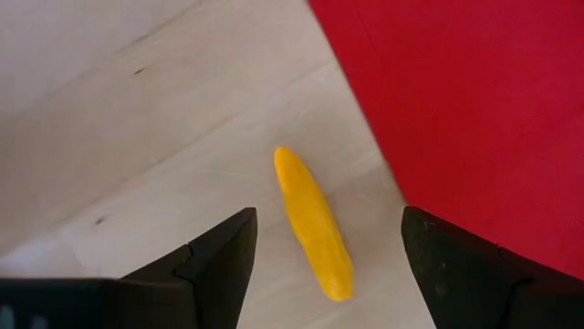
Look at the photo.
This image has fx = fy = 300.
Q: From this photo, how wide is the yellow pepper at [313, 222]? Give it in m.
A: 0.016 metres.
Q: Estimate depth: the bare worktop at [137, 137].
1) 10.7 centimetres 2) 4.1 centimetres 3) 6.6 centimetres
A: 1
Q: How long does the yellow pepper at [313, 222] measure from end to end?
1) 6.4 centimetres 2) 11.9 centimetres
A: 1
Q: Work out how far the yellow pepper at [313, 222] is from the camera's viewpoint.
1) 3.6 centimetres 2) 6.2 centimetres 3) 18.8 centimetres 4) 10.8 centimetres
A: 4
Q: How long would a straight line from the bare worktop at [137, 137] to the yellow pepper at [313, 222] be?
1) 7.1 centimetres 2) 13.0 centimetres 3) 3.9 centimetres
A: 1
